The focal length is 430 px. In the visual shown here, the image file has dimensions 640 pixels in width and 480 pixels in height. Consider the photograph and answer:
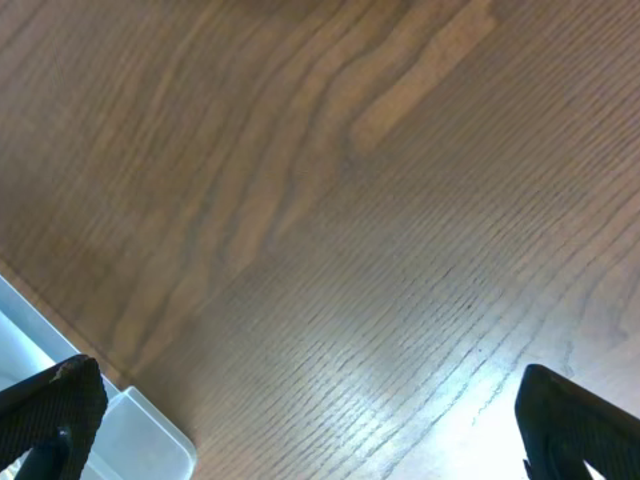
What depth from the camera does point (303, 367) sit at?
0.910 ft

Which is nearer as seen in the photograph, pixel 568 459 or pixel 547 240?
pixel 568 459

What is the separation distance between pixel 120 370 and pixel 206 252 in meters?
0.109

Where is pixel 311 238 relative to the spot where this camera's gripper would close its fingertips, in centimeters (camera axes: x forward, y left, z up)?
(16.5, 0.2, 3.6)

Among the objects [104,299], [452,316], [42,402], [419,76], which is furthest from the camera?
[104,299]

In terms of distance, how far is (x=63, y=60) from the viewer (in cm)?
25.8

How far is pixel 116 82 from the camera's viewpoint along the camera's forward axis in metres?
0.256

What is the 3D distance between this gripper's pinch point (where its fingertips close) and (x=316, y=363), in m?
0.186

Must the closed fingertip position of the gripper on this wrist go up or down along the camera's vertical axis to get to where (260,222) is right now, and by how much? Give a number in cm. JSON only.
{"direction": "up", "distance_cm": 4.5}

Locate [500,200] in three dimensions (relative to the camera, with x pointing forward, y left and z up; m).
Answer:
(0.243, -0.100, 0.022)

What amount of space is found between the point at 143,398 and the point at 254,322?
4.03 inches

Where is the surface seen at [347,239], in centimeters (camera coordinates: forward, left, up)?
(25.8, -1.6, 0.0)

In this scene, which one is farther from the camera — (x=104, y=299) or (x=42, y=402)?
(x=104, y=299)

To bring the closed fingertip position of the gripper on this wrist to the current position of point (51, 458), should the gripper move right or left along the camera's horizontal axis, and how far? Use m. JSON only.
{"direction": "left", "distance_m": 0.048}

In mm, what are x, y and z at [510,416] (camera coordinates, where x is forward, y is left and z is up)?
(267, -116, -108)

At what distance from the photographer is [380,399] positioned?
0.275 meters

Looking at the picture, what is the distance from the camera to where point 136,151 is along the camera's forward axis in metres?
0.263

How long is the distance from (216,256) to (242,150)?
2.68 inches

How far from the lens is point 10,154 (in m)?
0.274

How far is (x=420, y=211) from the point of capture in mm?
249

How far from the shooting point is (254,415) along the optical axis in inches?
11.36

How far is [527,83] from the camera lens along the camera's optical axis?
23.0 centimetres

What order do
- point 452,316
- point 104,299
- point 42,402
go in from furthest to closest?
point 104,299 > point 452,316 > point 42,402

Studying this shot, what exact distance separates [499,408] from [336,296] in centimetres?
12.0

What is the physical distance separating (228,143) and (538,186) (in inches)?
6.93

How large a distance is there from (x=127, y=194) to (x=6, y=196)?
0.293ft

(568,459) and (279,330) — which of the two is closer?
(568,459)
